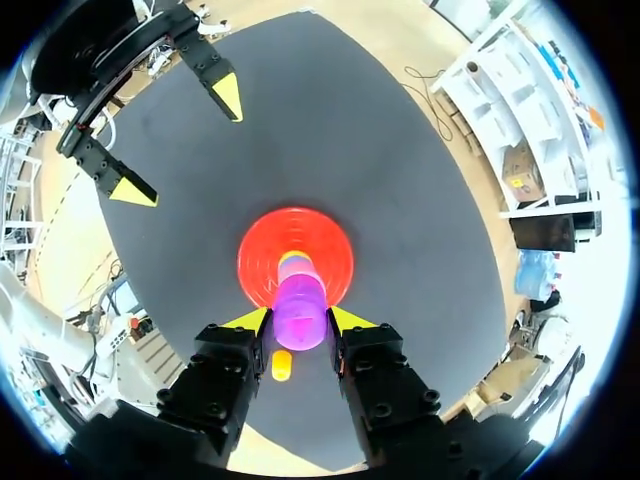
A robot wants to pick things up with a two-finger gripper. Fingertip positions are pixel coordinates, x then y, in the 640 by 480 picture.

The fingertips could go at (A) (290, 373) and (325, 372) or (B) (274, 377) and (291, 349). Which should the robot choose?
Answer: B

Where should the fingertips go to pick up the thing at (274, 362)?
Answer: [[266, 361], [297, 364]]

